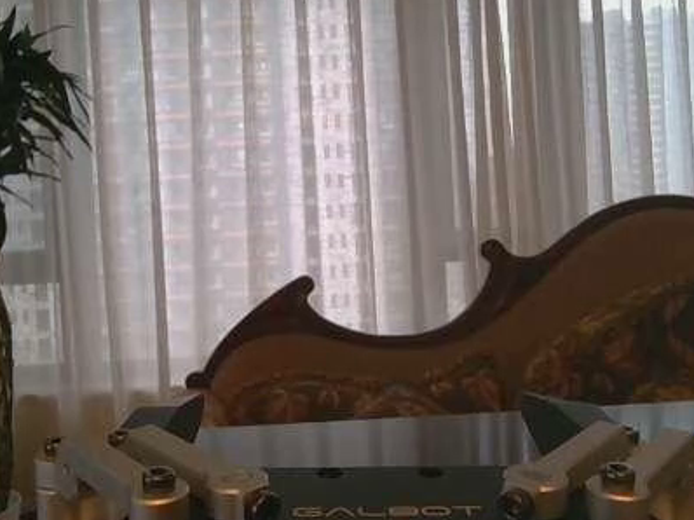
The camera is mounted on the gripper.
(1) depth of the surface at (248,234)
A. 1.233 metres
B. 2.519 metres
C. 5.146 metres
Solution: B.
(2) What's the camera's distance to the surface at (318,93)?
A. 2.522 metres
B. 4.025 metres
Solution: A.
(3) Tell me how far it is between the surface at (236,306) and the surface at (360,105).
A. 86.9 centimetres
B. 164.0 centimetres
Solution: A.
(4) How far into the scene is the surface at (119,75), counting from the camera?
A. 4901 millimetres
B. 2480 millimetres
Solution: B.
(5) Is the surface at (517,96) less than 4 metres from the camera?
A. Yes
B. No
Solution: A.
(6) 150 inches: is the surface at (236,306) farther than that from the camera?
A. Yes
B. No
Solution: B.
